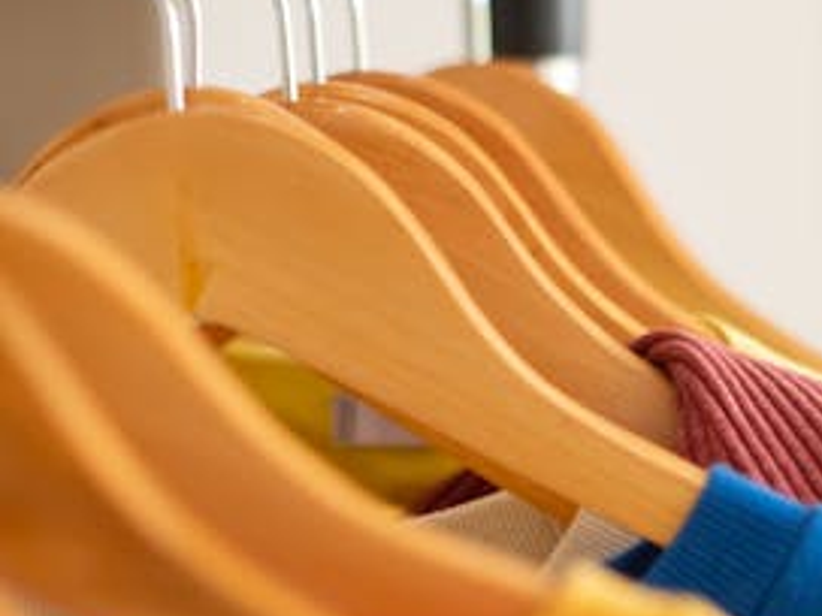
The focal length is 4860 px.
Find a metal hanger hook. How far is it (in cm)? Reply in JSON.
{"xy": [161, 7], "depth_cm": 102.1}
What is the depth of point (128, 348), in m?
0.784
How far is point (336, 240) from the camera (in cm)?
93.9
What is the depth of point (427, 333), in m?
0.931
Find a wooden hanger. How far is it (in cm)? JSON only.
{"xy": [352, 297], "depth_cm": 93.9}
